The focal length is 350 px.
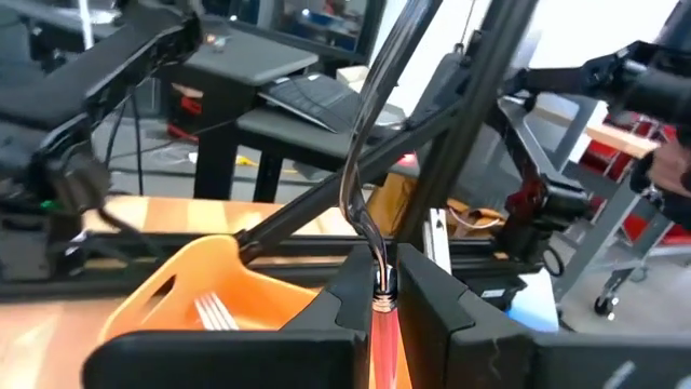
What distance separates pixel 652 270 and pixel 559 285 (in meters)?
1.69

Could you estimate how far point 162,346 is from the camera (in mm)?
35

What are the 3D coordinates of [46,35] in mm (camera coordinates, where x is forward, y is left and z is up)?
(615, 535, 289)

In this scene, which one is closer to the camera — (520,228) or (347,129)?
(520,228)

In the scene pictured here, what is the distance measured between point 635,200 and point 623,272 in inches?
33.67

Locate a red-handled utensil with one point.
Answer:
[384, 324]

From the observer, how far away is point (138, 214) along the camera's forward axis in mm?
416

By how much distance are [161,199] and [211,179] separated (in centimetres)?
25.6

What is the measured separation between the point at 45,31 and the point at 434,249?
0.76 meters

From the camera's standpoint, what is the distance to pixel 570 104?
83.4 centimetres

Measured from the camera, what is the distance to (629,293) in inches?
89.32

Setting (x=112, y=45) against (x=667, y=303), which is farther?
(x=667, y=303)

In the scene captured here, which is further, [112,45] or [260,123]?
[260,123]

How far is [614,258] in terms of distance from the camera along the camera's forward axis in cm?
170.8

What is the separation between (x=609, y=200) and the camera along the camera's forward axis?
1.50 meters

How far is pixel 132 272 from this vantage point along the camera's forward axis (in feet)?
1.03

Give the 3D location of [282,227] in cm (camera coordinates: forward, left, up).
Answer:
(33.6, 6.4, -2.8)

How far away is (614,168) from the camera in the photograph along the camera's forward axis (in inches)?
88.14
